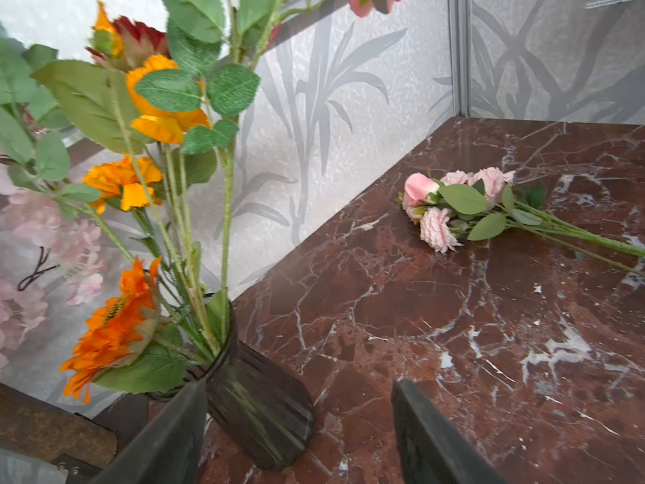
Q1. depth from camera for the point at (x=0, y=294)
Report lengths in cm. Roughly is fine. Number only.
A1. 30

Q2. What's the range from the camera to the point at (x=402, y=278), in cm? Roughly is fine. Number only.
A2. 48

Q3. Guess how far the point at (x=282, y=225) is from the lens. Report lengths in cm. Roughly is fine. Number only.
A3. 62

Q4. By what amount is the point at (x=450, y=21) deeper than the point at (x=193, y=134), in cm? Roughly is fine. Number only.
A4. 52

Q5. Find the depth of the point at (x=368, y=267). Report lengths in cm. Roughly is fine. Number only.
A5. 52

Q6. Estimate how far from the lens the point at (x=153, y=191) is. Report lengths in cm. Roughly is fine. Number only.
A6. 26

Q7. Using depth, how far is the point at (x=0, y=294) from the point at (x=402, y=278), in cm? Roughly is fine. Number only.
A7. 56

